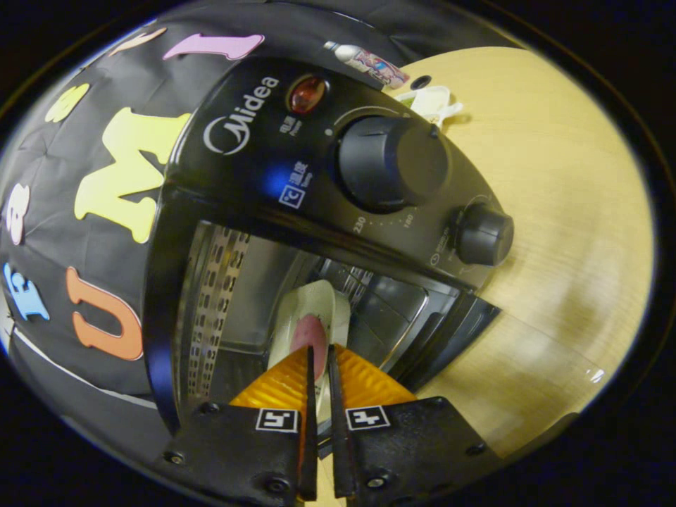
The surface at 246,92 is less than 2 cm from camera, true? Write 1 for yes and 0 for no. 0
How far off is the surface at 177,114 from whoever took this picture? About 32.6 cm
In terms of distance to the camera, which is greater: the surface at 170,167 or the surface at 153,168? The surface at 153,168
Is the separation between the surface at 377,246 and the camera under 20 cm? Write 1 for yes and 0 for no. 1
